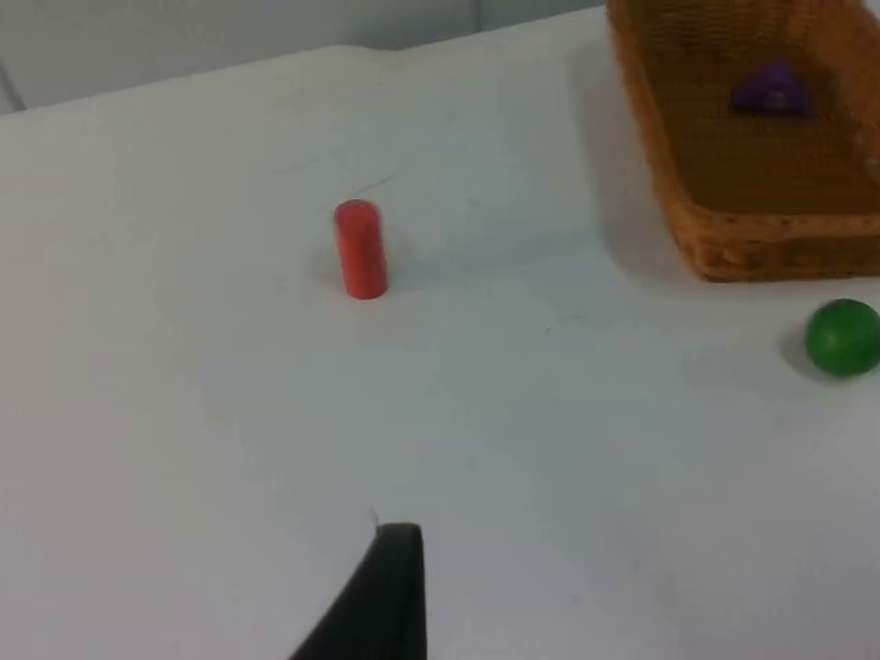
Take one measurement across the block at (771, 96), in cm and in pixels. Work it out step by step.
Physical size ≈ 3.6 cm
Edges: (771, 66), (771, 114)
Size in the image = 114 - 66 = 48 px
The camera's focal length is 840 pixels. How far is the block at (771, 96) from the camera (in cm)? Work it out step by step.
Distance = focal length × physical size / size in the image = 840 × 3.6 / 48 = 63.0 cm
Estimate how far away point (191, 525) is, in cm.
44.0
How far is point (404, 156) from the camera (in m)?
0.647
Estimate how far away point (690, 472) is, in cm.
45.9
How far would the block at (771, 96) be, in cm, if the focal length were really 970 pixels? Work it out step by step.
Distance = focal length × physical size / size in the image = 970 × 3.6 / 48 = 72.8 cm
